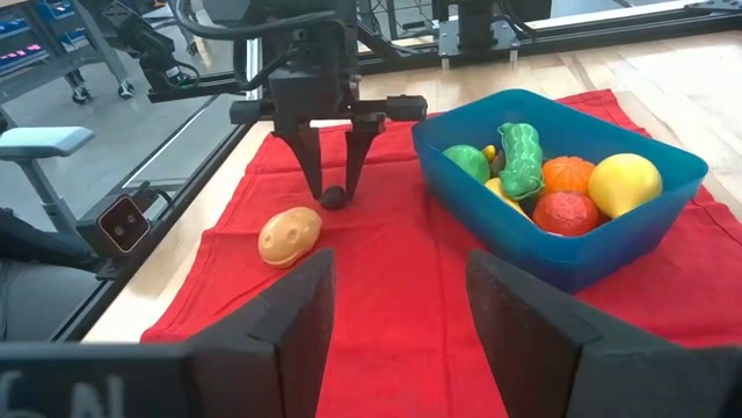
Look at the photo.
Input: How far does the hand need to go straight ahead to be even with the yellow lemon at (x=624, y=185)?
Output: approximately 14.6cm
Input: The yellow lemon at (x=624, y=185) sideways from the fingers: how far?
Output: 16.2cm right
Input: Tell me which way, left or right, the TCP should go for the blue tupperware at (x=570, y=261).
Output: right
Input: Teleop check — nudging the hand 40cm forward, would it still be short of the tan potato?
Output: no
Input: Does the tan potato appear on the left or right relative to the tool tip?
Output: left
